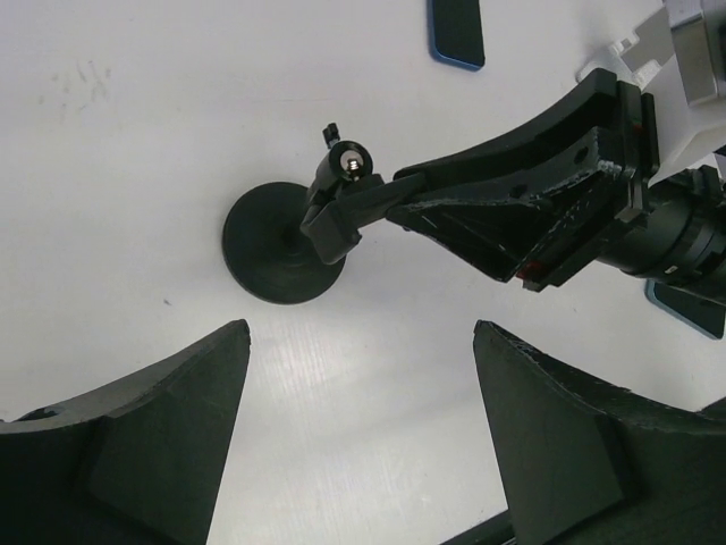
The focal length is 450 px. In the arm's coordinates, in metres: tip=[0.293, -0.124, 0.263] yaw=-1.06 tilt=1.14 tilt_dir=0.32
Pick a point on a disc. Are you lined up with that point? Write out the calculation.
Disc: at (270, 258)
Where the gripper would land if it went straight down: (252, 360)
Offset right in the image ~ 0.009 m
Offset up in the image ~ 0.087 m
Image right, in the arm's axes = (cos(yaw), sin(yaw)) = (cos(-1.06), sin(-1.06)) = (0.489, -0.872)
Image up, in the arm's axes = (-sin(yaw), cos(yaw)) = (0.872, 0.489)
Move = offset right * image right + offset up * image up = 0.009 * (0.489, -0.872) + 0.087 * (0.872, 0.489) = (0.080, 0.035) m
Target = tip + move = (0.293, -0.124) + (0.080, 0.035) = (0.373, -0.089) m
Length of the move = sqrt(0.080**2 + 0.035**2) = 0.087 m
Lined up (within 0.02 m)? 0.087 >= 0.02, so no
